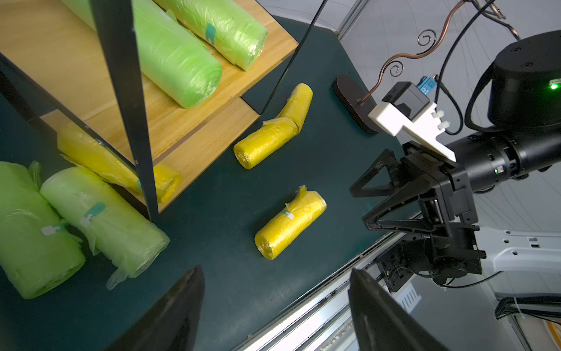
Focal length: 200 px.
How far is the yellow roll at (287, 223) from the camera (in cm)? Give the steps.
Actual span ~ 14.2 cm
Endpoints: (259, 251), (318, 193)
Span in the image = sqrt((318 - 259)**2 + (251 - 193)**2) = 83 px
Depth = focal length * actual span / span in the image = 200 * 14.2 / 83 = 34.2 cm
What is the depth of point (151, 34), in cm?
15.3
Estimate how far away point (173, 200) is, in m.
0.306
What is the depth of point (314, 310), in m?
0.334
